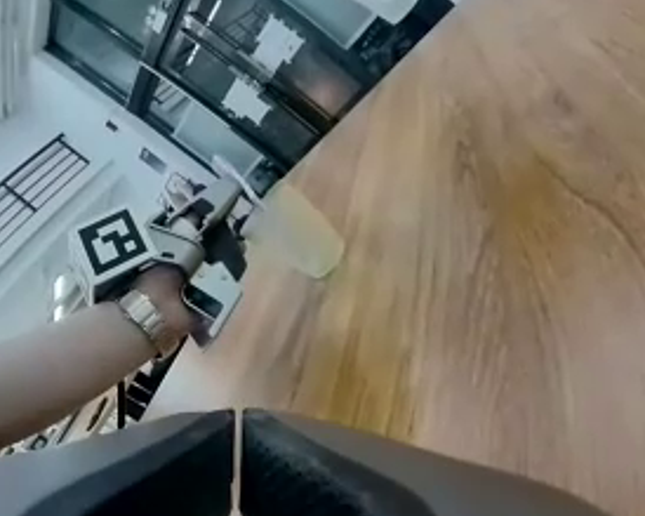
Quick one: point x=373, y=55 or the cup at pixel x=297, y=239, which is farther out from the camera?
point x=373, y=55
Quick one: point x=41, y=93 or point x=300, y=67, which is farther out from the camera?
point x=41, y=93
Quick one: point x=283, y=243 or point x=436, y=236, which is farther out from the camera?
point x=283, y=243
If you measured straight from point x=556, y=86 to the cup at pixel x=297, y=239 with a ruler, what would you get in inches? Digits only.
9.2
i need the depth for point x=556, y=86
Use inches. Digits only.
7.8
